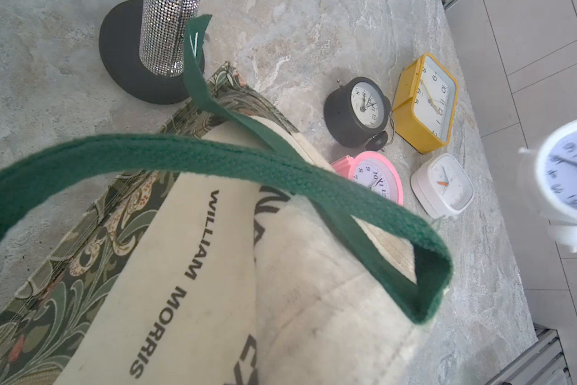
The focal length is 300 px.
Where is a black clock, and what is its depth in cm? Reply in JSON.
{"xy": [356, 104], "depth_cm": 43.9}
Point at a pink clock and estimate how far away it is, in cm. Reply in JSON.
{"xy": [368, 169], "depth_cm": 45.5}
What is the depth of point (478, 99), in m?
0.68
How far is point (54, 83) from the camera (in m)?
0.30
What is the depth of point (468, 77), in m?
0.69
